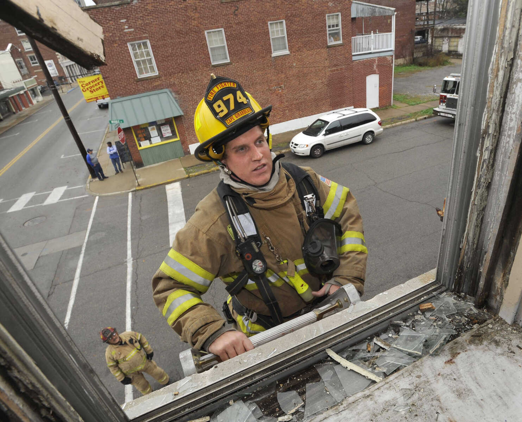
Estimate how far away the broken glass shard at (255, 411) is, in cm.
130.6
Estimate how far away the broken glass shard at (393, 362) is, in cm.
133.5
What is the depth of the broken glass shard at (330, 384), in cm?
134.4
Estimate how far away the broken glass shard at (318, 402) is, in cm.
127.1
